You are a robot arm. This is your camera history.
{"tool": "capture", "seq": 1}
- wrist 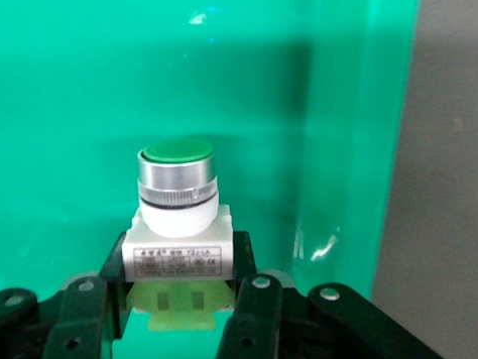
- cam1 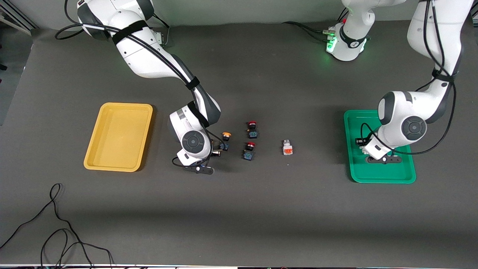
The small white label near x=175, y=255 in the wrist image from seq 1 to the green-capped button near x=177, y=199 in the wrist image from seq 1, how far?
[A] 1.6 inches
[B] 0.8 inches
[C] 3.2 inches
B

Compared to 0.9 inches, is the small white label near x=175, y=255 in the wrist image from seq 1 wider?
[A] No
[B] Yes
A

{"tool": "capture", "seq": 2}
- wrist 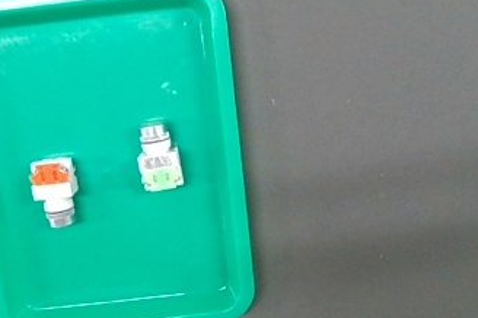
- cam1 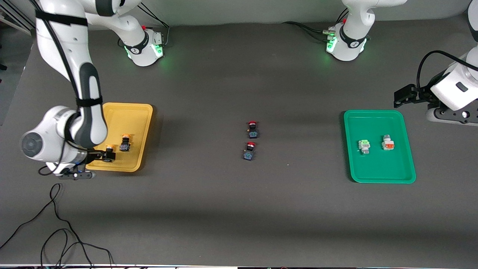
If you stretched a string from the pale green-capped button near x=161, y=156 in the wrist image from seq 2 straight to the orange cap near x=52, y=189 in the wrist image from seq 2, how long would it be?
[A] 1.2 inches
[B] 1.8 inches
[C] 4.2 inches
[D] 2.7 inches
C

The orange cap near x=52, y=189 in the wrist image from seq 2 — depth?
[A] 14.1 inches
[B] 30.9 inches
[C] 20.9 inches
C

